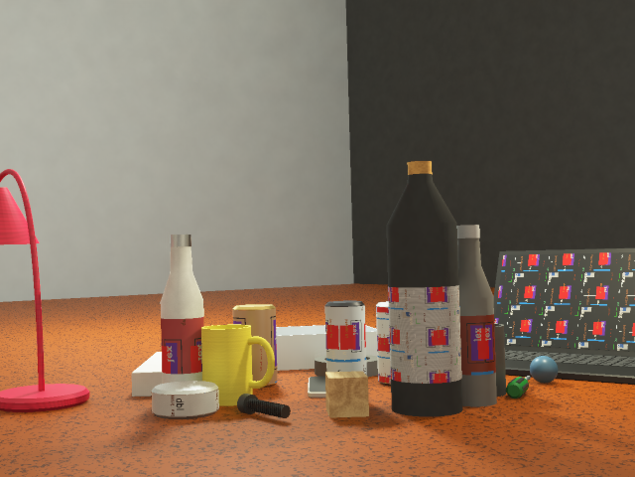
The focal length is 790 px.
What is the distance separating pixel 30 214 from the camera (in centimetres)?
111.8

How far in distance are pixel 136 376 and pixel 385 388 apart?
0.363 m

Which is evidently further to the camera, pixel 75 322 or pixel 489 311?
pixel 75 322

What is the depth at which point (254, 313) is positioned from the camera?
1.175 meters

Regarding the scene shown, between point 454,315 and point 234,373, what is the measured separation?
0.301m

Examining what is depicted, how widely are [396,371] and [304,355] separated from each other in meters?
0.412

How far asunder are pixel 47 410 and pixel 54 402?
0.014 m

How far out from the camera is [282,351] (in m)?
1.357

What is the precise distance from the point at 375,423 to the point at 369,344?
474mm

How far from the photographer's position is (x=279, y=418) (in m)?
0.953

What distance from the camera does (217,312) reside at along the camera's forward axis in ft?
9.210

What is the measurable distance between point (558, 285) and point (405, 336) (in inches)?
24.05

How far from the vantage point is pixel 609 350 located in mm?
1373

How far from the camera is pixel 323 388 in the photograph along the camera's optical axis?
1.119 metres

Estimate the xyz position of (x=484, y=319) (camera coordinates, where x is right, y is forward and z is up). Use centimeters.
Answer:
(21.3, 100.9, -10.3)

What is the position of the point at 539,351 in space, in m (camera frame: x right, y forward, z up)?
(0.402, 1.440, -0.204)

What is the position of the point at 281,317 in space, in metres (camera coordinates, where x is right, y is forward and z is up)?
(-0.116, 2.514, -0.253)

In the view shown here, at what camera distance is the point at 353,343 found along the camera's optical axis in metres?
1.025

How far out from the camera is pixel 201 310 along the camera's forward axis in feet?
3.580
